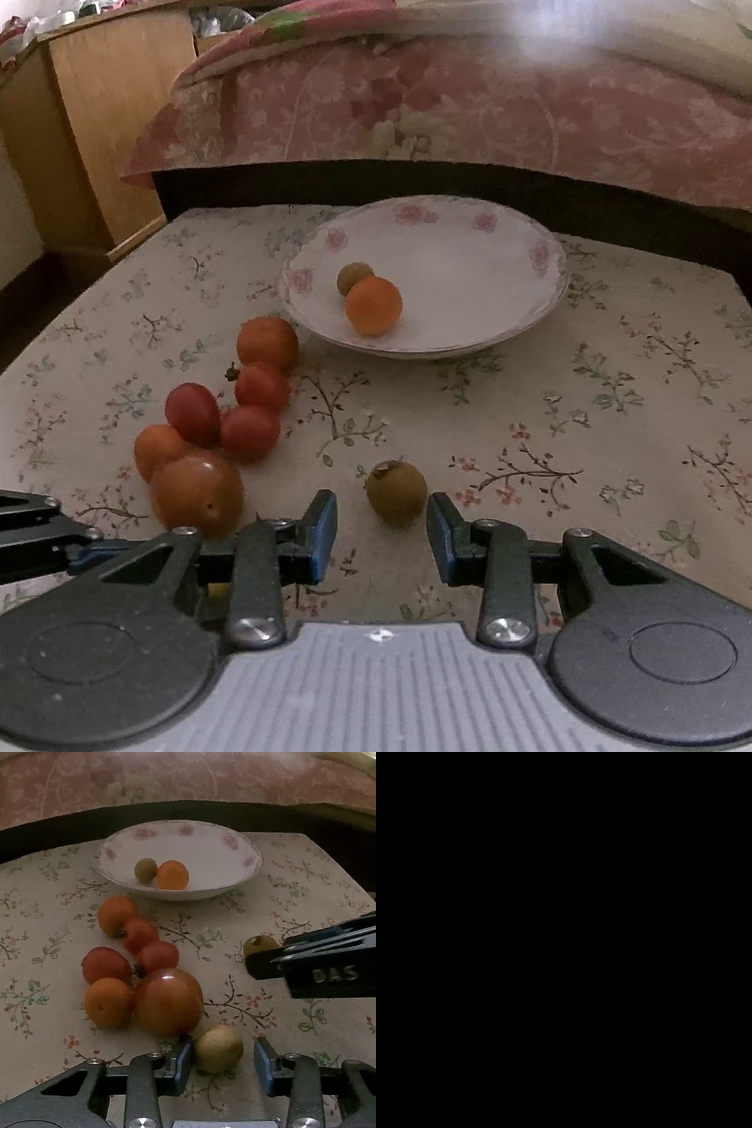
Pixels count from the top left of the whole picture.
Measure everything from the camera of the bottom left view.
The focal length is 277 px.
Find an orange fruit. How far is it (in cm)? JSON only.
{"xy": [107, 1002], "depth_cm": 15.2}
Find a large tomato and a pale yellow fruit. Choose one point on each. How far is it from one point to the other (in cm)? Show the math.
Large tomato: at (168, 1001), depth ≈ 14.9 cm
Pale yellow fruit: at (218, 1049), depth ≈ 14.5 cm
Offset in the image plane ≈ 3.7 cm
Depth offset = 14.9 - 14.5 = 0.4 cm
Distance = √(offset in the image plane² + depth offset²) = √(3.7² + 0.4²) = 3.7 cm
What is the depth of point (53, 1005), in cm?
16.9
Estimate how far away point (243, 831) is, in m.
0.39
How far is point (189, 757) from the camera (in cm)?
28.9
